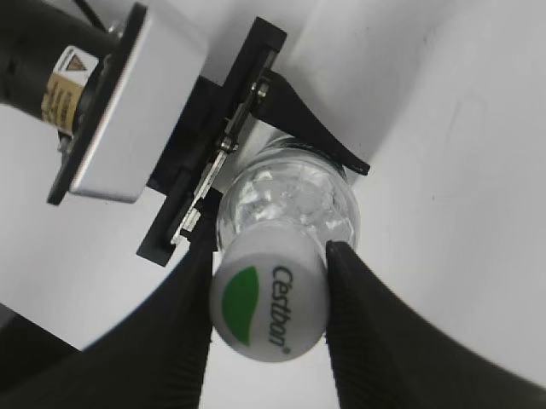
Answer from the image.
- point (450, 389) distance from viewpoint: 6 centimeters
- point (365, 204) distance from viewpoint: 28 centimeters
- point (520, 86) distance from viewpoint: 25 centimeters
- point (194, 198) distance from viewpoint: 24 centimeters
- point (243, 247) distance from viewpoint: 11 centimeters
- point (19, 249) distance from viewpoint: 33 centimeters
